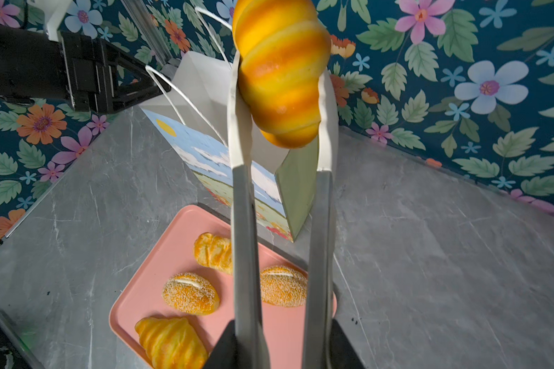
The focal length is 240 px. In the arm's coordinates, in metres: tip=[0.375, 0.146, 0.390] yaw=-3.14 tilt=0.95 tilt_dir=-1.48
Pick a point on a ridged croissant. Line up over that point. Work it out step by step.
Ridged croissant: at (280, 70)
Where the gripper would land: (278, 331)
Error right in the image: about 0.005 m
Error up in the image: about 0.098 m
Image right, in the arm's axes = (cos(yaw), sin(yaw)) = (cos(-3.14), sin(-3.14)) = (-1.000, -0.002)
Image up, in the arm's axes = (-sin(yaw), cos(yaw)) = (0.002, -1.000)
Move = error right * image right + error up * image up = 0.005 * (-1.000, -0.002) + 0.098 * (0.002, -1.000) = (-0.005, -0.098) m
Goal = tip + move = (0.375, 0.146) + (-0.005, -0.098) = (0.370, 0.048) m
Distance to move = sqrt((-0.005)^2 + (-0.098)^2) = 0.098 m
Lined up before the move (within 0.02 m)? 0.098 >= 0.02, so no
